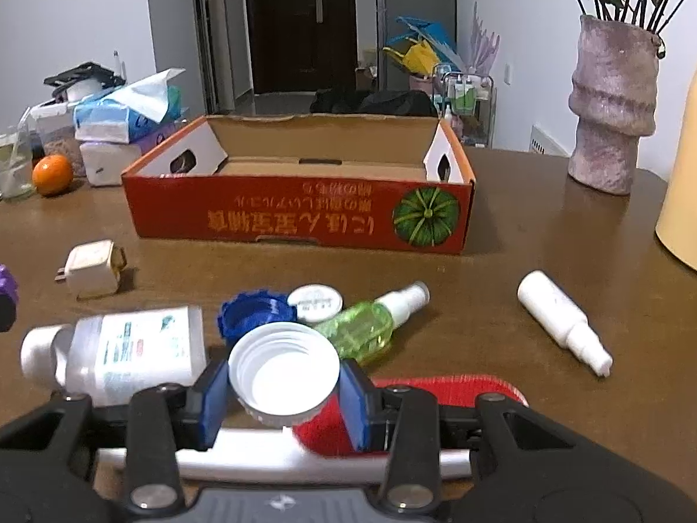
[request] Always grabbing the rightmost remaining item in view, which of the green spray bottle located at 368,320 or the white plug adapter gets picked second?
[reply] The white plug adapter
[request] A hand reaching in from which edge of the photo is less likely to knock the white spray bottle located at 560,320, left or right?
[reply] Left
[request] If this photo were rotated 90 degrees counterclockwise, would the green spray bottle located at 368,320 end up above or below the mauve vase?
[reply] Below
[request] Asked to hand over the left-hand one of the two as seen in the picture, which would you give, the white spray bottle located at 560,320 or the white screw cap located at 283,371?
[reply] The white screw cap
[request] To crop the mauve vase out of this picture while leaving the white screw cap located at 283,371 in, which edge, left or right, should the crop come from?
[reply] Right
[request] If the white plug adapter is the target, which direction of camera turn would worsen the aim, right or left?
[reply] Right
